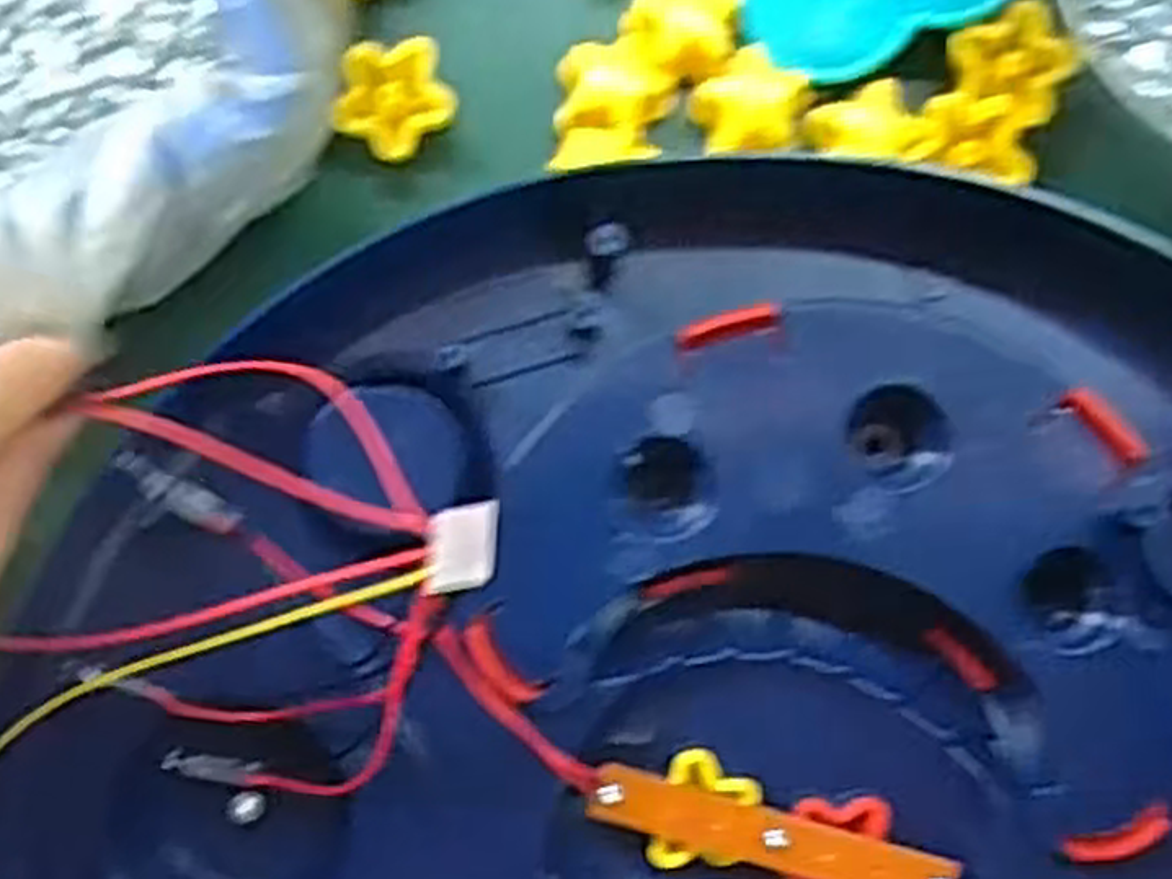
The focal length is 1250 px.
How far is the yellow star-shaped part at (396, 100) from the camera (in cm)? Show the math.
Edge pixels: (404, 38), (403, 163)
Real size ~ 2.9 cm
Size in pixels = sqrt((404 - 403)**2 + (163 - 38)**2) = 125 px
Distance from the camera = focal length * real size / size in pixels = 1250 * 2.9 / 125 = 29.0 cm
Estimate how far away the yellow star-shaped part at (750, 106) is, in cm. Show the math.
Edge pixels: (686, 99), (813, 99)
Real size ~ 2.9 cm
Size in pixels = 813 - 686 = 127 px
Distance from the camera = focal length * real size / size in pixels = 1250 * 2.9 / 127 = 28.5 cm
